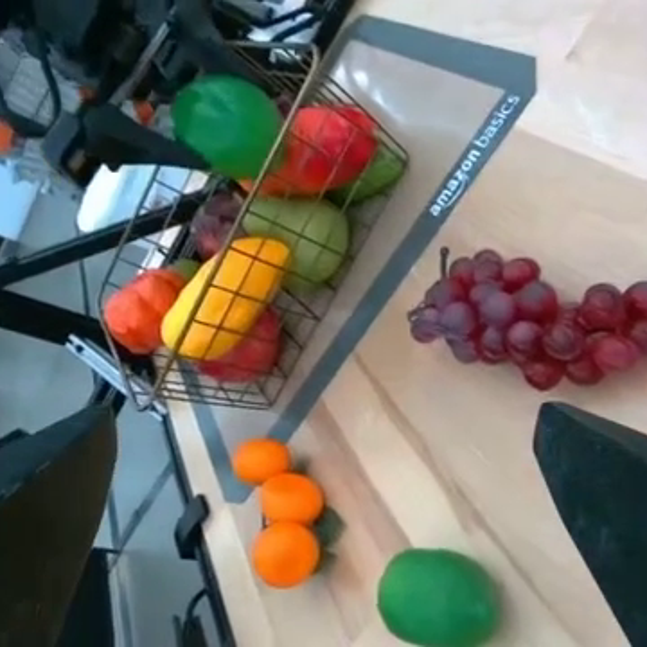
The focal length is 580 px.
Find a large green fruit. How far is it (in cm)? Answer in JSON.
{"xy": [308, 223], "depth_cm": 43.4}
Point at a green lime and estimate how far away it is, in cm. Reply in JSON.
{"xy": [227, 117], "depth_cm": 38.3}
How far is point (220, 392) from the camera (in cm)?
57.7
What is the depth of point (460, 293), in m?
0.32
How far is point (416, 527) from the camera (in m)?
0.34
